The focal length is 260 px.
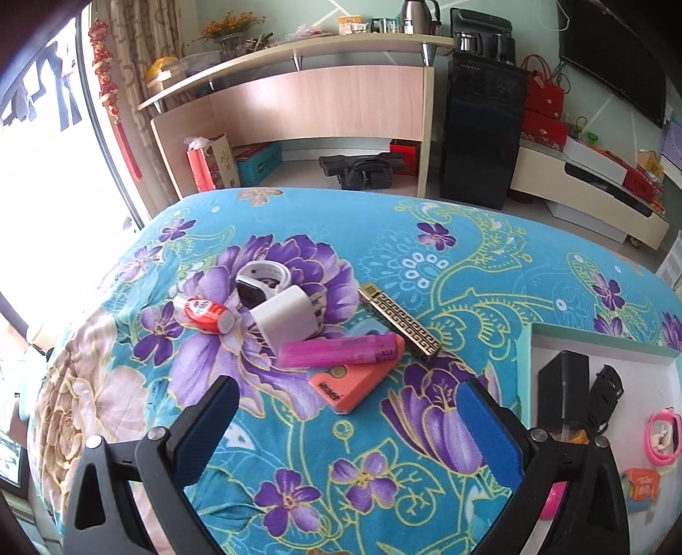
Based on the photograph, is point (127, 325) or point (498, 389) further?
point (127, 325)

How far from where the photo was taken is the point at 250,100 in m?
1.06

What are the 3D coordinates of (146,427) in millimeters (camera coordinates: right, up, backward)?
(-170, -108, -156)

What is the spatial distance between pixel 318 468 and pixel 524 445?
5.12 inches

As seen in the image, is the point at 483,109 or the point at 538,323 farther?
the point at 483,109

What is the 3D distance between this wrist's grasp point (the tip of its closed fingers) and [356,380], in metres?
0.04

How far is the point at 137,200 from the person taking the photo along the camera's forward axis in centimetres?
101.7

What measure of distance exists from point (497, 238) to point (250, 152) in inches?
57.36

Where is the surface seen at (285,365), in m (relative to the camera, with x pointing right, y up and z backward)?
(-0.041, -0.044, -0.172)

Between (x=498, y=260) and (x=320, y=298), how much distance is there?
0.621 feet

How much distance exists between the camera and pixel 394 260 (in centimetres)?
25.2

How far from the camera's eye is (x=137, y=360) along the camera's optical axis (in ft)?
0.65

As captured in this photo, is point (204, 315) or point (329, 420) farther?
point (204, 315)

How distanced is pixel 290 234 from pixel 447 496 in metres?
0.30

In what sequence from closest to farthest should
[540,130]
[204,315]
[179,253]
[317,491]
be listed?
[317,491] < [204,315] < [179,253] < [540,130]

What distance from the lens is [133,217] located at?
1119 millimetres

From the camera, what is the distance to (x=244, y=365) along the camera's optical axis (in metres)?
0.20

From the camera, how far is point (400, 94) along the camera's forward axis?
0.92 m

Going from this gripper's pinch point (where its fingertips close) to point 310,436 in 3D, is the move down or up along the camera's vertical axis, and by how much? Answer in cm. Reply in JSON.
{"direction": "down", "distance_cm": 5.7}

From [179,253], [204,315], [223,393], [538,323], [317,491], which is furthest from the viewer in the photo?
[179,253]

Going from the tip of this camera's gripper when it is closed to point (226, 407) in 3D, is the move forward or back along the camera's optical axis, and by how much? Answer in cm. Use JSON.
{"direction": "back", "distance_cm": 3.6}

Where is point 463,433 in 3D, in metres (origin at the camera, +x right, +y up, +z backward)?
(0.083, -0.093, -0.153)

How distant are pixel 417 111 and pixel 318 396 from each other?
1.30m

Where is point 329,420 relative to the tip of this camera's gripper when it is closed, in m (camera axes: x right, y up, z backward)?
(-0.011, -0.047, -0.037)

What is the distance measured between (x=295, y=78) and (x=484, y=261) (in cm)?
133.3

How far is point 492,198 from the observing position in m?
1.03

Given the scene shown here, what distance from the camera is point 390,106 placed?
983mm
